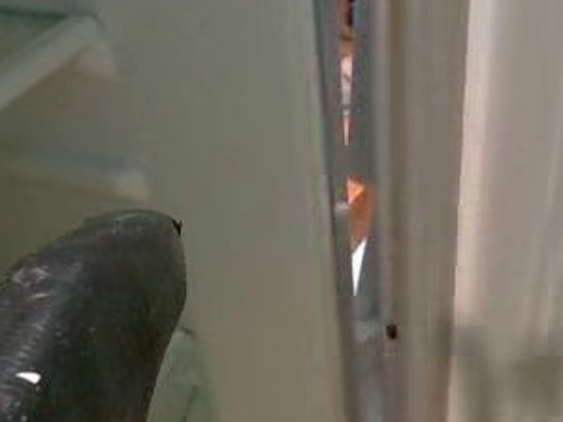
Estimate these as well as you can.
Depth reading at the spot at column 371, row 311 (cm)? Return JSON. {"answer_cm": 35.8}
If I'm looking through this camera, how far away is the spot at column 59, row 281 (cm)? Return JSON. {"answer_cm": 7.6}
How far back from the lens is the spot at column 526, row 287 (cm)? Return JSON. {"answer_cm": 24.4}
